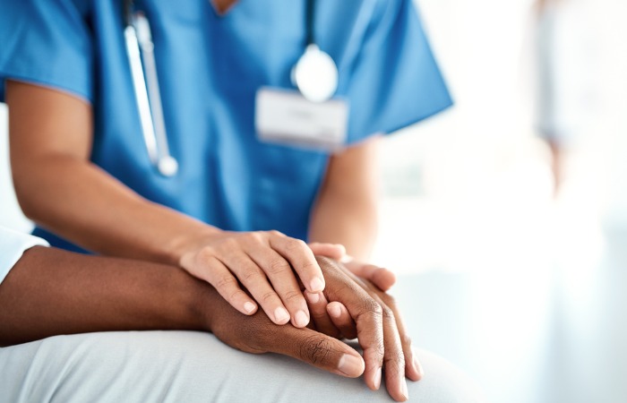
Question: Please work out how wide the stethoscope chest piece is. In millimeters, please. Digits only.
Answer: 40

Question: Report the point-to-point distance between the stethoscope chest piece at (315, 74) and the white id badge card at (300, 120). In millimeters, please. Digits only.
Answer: 48

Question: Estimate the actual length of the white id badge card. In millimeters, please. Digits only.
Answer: 83

